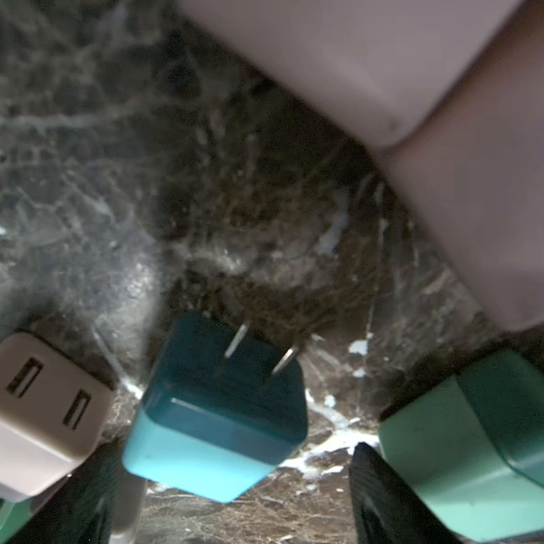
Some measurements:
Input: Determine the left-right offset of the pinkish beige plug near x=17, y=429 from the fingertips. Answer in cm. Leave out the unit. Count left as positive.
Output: +6.0
